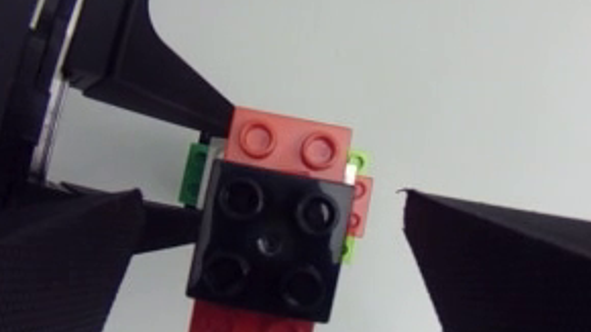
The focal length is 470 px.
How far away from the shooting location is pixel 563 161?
34.1 cm

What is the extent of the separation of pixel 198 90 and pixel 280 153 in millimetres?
54

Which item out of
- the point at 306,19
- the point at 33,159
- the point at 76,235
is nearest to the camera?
the point at 76,235

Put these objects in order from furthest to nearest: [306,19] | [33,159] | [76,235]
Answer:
[306,19]
[33,159]
[76,235]

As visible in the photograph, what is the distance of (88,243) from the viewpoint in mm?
87

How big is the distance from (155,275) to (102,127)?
143 millimetres

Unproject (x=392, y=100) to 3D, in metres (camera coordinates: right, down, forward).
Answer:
(0.080, -0.052, 0.373)

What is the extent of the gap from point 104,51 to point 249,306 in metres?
0.09

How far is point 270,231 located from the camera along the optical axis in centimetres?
10.4

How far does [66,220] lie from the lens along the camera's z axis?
78 millimetres

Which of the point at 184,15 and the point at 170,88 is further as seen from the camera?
the point at 184,15

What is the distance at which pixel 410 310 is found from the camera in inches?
12.60

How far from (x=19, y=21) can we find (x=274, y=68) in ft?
1.08

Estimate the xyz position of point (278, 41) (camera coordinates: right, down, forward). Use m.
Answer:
(-0.015, -0.110, 0.401)

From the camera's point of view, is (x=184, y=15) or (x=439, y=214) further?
(x=184, y=15)

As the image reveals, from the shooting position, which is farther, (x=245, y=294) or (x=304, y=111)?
(x=304, y=111)

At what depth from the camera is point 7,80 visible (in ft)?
0.23

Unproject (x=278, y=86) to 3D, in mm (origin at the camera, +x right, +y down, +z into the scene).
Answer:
(-15, -67, 387)

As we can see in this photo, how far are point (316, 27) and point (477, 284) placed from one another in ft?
1.15

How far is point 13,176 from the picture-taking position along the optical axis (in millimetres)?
120

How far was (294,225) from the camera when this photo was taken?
104mm

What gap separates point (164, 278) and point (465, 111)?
0.27 m

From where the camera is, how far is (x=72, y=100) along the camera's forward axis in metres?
0.40
